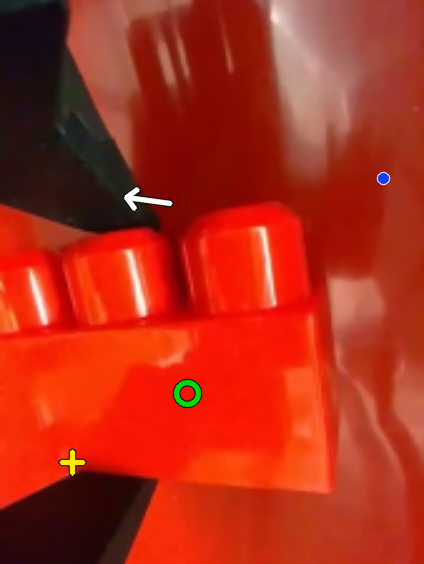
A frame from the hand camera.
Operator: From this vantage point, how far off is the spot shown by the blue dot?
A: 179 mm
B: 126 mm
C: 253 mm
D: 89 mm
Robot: D
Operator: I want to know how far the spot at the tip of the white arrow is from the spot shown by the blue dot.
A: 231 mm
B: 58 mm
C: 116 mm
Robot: B
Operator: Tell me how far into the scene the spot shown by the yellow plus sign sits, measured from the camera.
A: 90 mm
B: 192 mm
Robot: A
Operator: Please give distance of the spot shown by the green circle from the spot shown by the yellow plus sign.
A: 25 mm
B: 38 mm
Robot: B
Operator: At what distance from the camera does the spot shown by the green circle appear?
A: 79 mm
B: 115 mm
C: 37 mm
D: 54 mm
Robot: A
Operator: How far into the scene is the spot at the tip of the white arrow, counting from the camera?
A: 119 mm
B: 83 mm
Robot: B
